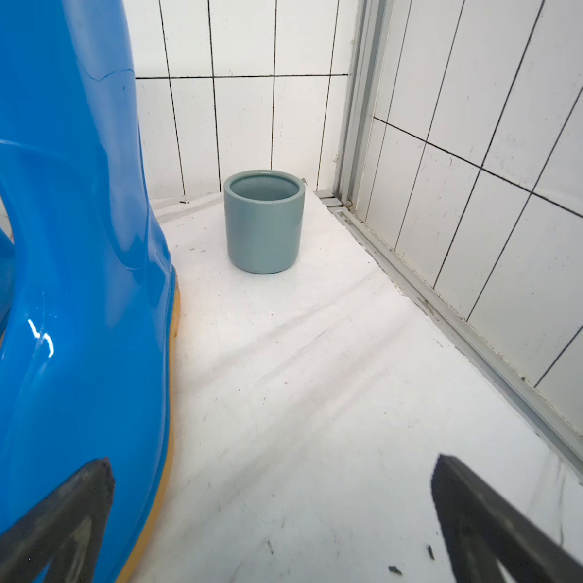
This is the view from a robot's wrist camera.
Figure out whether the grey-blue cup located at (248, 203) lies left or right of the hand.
Left, that's it.

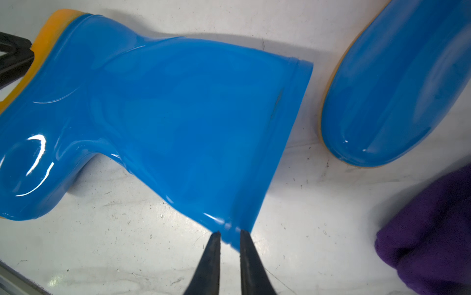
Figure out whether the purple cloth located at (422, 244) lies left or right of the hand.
Right, that's it.

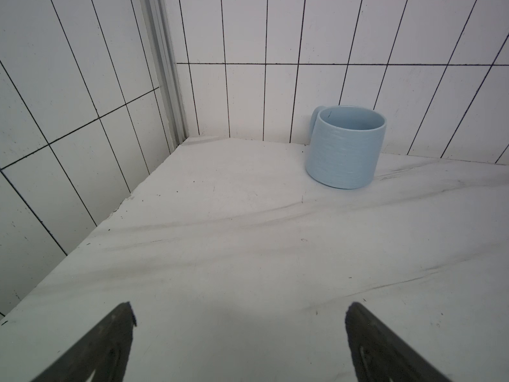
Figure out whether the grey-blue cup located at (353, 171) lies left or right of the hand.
Right, that's it.

